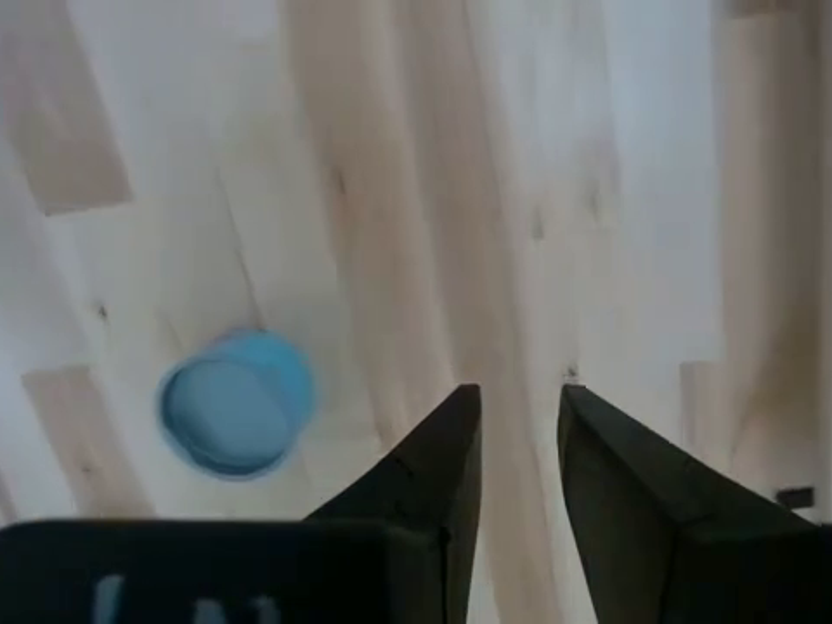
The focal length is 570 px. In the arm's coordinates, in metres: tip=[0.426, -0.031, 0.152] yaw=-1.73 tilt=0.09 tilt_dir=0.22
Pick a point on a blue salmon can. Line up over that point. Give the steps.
Blue salmon can: at (236, 396)
Spot straight below the gripper: (508, 264)
Error right in the picture ≈ -0.124 m
Error up in the picture ≈ -0.058 m
Picture right, in the arm's axes = (cos(yaw), sin(yaw)) = (cos(-1.73), sin(-1.73)) = (-0.159, -0.987)
Picture up, in the arm's axes = (-sin(yaw), cos(yaw)) = (0.987, -0.159)
Move = error right × picture right + error up × picture up = -0.124 × (-0.159, -0.987) + (-0.058) × (0.987, -0.159) = (-0.038, 0.132) m
Goal = tip + move = (0.426, -0.031) + (-0.038, 0.132) = (0.388, 0.101) m
Length of the move = √((-0.038)² + 0.132²) = 0.137 m
Lined up before the move (within 0.02 m)? 0.137 ≥ 0.02, so no
